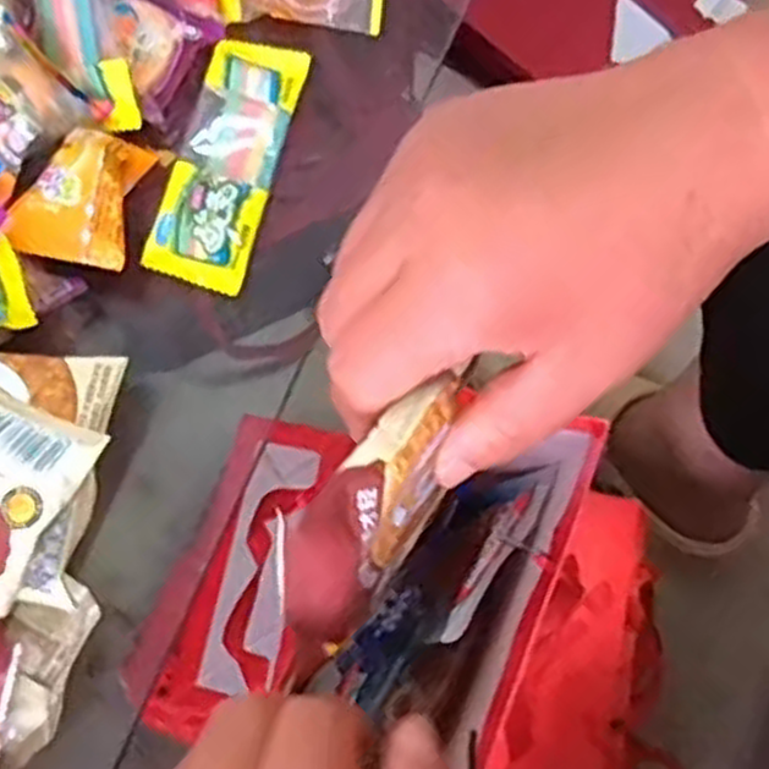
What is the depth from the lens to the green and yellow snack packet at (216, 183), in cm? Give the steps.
Edges: (263, 43), (189, 282)
Actual size across the view ≈ 9.6 cm
Size in the image = sqrt((263 - 189)^2 + (282 - 43)^2) = 250 px
Focal length ≈ 940 px
Depth = focal length * actual size / size in the image = 940 * 9.6 / 250 = 36.1 cm
